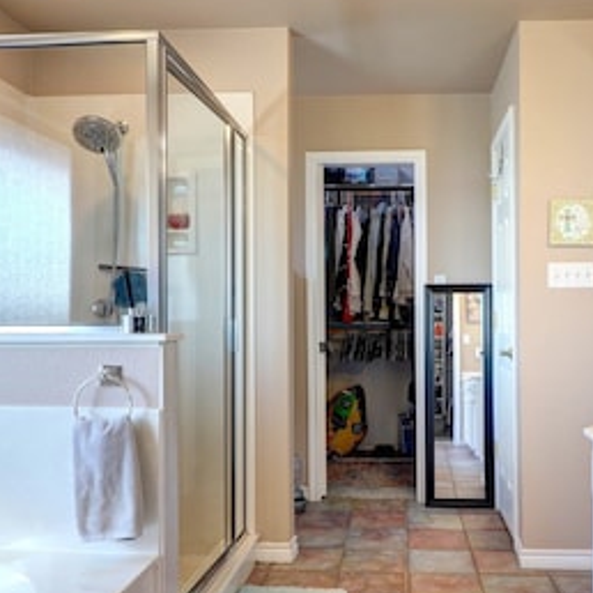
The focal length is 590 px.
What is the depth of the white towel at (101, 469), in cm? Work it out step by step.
Edge pixels: (104, 414), (107, 539)
Actual span ≈ 35.0 cm
Span in the image = √((107 − 104)² + (539 − 414)²) = 125 px
Distance = focal length × actual span / span in the image = 590 × 35.0 / 125 = 165.2 cm
